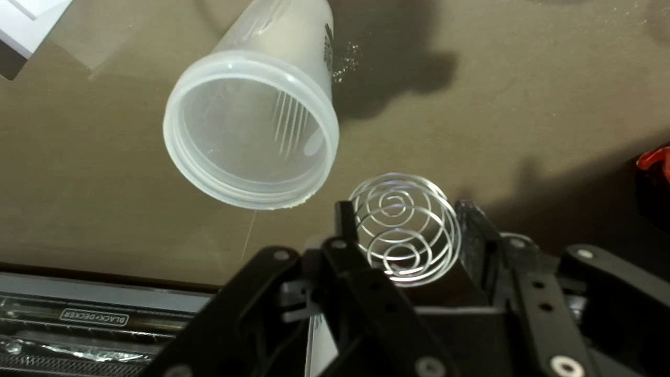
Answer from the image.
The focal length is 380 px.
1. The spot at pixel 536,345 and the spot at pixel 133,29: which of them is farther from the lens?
spot at pixel 133,29
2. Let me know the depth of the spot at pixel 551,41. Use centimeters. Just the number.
34.1
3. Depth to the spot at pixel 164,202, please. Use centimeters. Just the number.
50.8
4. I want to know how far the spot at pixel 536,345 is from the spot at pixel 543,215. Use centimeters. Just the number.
47.6
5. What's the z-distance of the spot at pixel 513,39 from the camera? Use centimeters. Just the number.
34.2
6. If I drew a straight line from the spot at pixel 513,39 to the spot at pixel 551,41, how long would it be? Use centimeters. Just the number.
3.4
